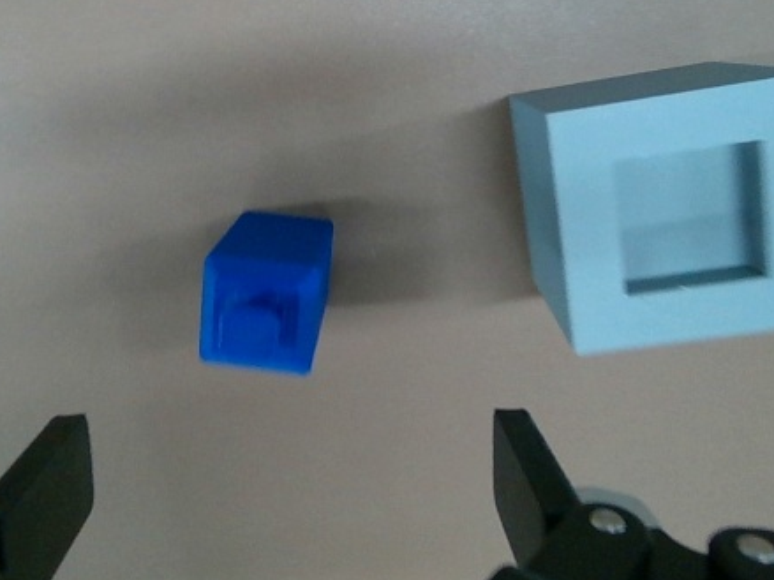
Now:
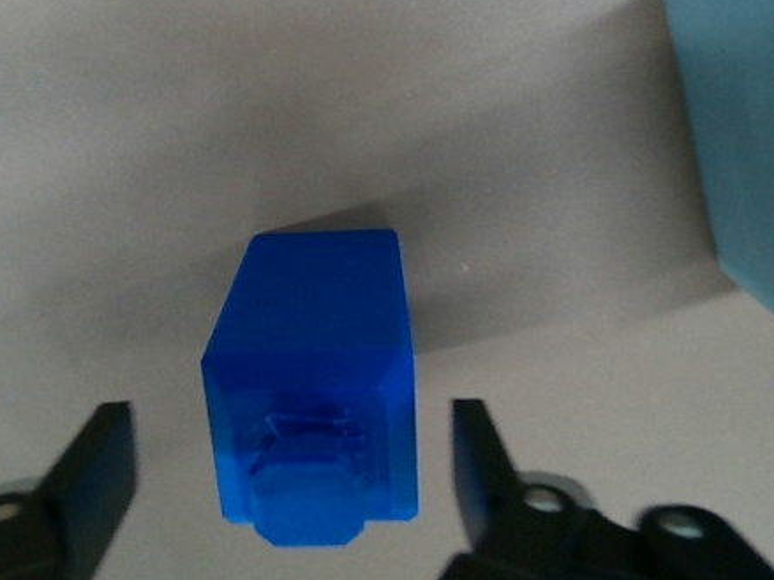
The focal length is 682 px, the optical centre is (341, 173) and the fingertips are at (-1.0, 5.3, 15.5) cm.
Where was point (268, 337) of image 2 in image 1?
[245, 253]
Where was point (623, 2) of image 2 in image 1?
[487, 104]
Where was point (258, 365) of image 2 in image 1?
[237, 264]
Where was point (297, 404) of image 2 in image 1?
[252, 289]
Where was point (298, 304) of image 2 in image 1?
[264, 244]
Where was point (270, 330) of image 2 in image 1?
[246, 251]
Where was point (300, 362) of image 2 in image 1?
[259, 266]
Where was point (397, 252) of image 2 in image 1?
[331, 232]
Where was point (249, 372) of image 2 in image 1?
[230, 268]
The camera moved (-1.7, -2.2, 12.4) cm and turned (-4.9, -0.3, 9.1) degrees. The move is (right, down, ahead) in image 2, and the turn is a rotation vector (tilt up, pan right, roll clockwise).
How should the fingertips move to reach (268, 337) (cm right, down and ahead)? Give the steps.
Same point in image 1: (245, 253)
Lens distortion: small
Corrected for the turn = (245, 253) rotated by (4.9, 0.3, -9.1) degrees = (258, 208)
Disparity in y = 208 - 337 = -129 px
Pixels from centre = 208 - 173 = 35 px
Depth = (focal length * move down - pixels from centre * move ahead) / disparity = (682 * (-2.2) - 35 * 12.4) / (-129) = (-1500.4 - 434) / (-129) = -1934.4 / (-129) = 15.0 cm
Right of the camera = (x - centre x) * depth / focal length = (268 - 341) * 15.0 / 682 = -1.6 cm
Down from the camera = (y - centre y) * depth / focal length = (337 - 173) * 15.0 / 682 = 3.6 cm
From the fingertips = (right, down, depth) - fingertips = (-1.6, 3.6, 15.0) - (-1.0, 5.3, 15.5) = (-0.6, -1.7, -0.5) cm
Between the fingers? maybe
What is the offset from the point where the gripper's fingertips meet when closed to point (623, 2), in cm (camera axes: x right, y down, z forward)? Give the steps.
Same point in image 1: (487, 104)
Lens distortion: small
Corrected for the turn = (487, 104) rotated by (4.9, 0.3, -9.1) degrees = (475, 22)
Disparity in x = 475 - 623 = -148 px
Pixels from centre = 475 - 341 = 134 px
Depth = (focal length * move right - pixels from centre * move ahead) / disparity = (682 * (-1.7) - 134 * 12.4) / (-148) = (-1159.4 - 1661.6) / (-148) = -2821 / (-148) = 19.1 cm
Right of the camera = (x - centre x) * depth / focal length = (623 - 341) * 19.1 / 682 = 7.9 cm
Down from the camera = (y - centre y) * depth / focal length = (2 - 173) * 19.1 / 682 = -4.8 cm
From the fingertips = (right, down, depth) - fingertips = (7.9, -4.8, 19.1) - (-1.0, 5.3, 15.5) = (8.9, -10.1, 3.6) cm
Between the fingers? no
